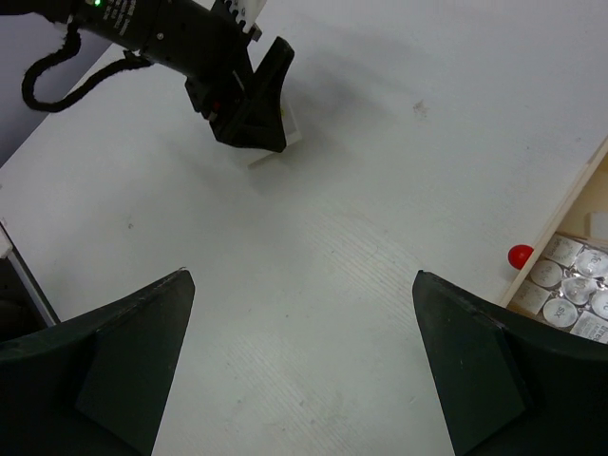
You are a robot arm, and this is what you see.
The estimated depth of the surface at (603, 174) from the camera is three hundred three millimetres.
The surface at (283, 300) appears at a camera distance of three hundred fifty-nine millimetres.
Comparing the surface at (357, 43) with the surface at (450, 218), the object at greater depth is the surface at (357, 43).
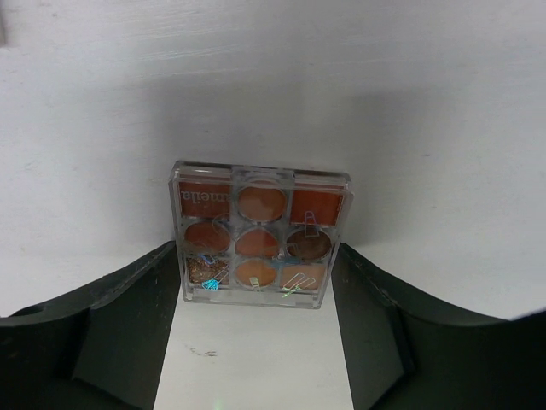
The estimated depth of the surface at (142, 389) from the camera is one hundred two millimetres.
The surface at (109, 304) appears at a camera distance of eighty-one millimetres.
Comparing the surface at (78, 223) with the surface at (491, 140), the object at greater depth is the surface at (78, 223).
